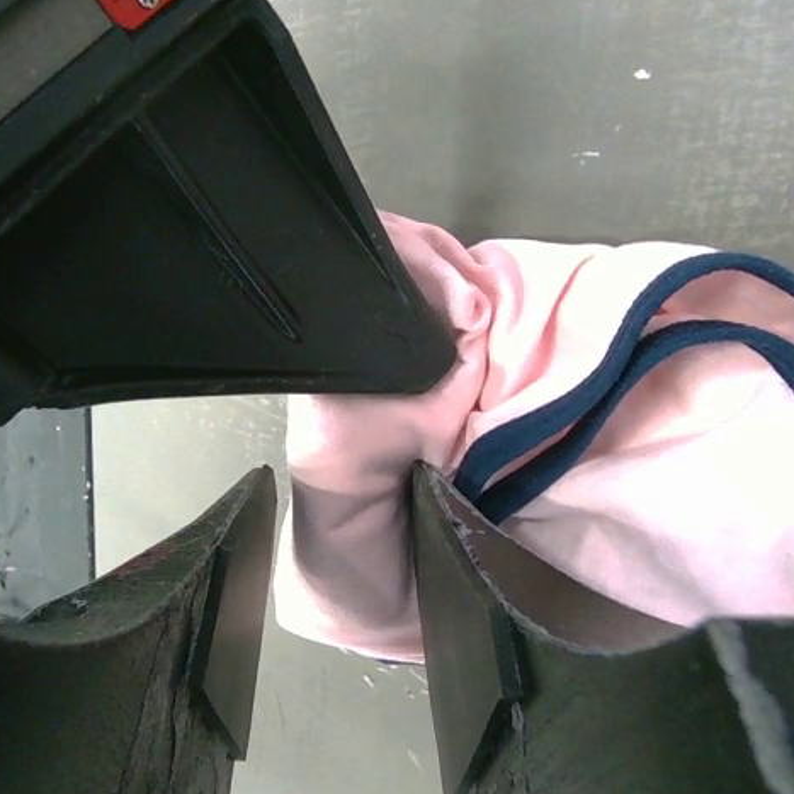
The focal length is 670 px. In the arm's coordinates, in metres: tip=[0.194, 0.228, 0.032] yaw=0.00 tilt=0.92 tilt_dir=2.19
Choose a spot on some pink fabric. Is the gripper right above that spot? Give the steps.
Pink fabric: at (697, 509)
Where the gripper would land: (343, 485)
Offset right in the picture ≈ 0.070 m
Offset up in the picture ≈ 0.007 m (measured parallel to the ground, though from here the point appears below the landing spot)
Picture right, in the arm's axes = (cos(yaw), sin(yaw)) = (cos(0.00), sin(0.00)) = (1.000, 0.000)
Picture up, in the arm's axes = (-sin(yaw), cos(yaw)) = (0.000, 1.000)
Move = offset right × picture right + offset up × picture up = 0.070 × (1.000, 0.000) + 0.007 × (0.000, 1.000) = (0.070, 0.007) m
Target = tip + move = (0.194, 0.228) + (0.070, 0.007) = (0.264, 0.235) m
Distance to move = √(0.070² + 0.007²) = 0.070 m
Lined up (within 0.02 m)? 0.070 ≥ 0.02, so no
